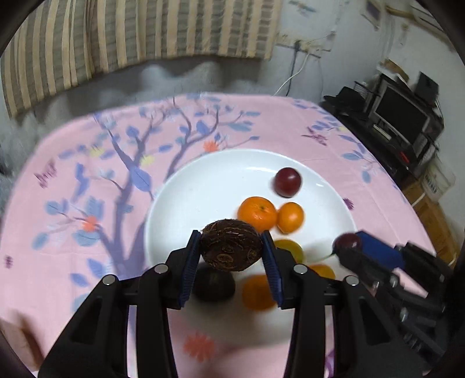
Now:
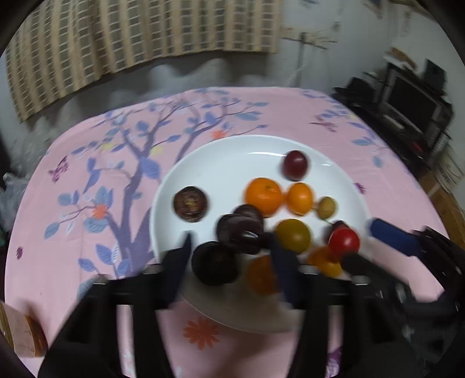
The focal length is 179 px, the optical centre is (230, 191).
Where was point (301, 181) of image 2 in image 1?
[293, 199]
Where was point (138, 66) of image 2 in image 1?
[131, 66]
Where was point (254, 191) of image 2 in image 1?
[248, 211]
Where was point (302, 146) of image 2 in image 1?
[294, 162]
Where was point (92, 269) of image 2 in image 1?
[85, 285]
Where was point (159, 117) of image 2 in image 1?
[150, 123]
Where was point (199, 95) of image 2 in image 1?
[191, 101]
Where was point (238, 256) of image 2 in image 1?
[232, 274]
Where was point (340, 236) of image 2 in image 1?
moved
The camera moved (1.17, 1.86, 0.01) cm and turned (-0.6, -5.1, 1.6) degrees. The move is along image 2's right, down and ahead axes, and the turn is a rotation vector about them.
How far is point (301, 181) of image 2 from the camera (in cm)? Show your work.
Same point in image 1: (293, 199)
Lens distortion: too large to triangulate
Estimated depth: about 24.4 cm
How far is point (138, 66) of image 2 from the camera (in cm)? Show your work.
Same point in image 1: (131, 66)
Lens distortion: too large to triangulate
Estimated depth: about 59.7 cm
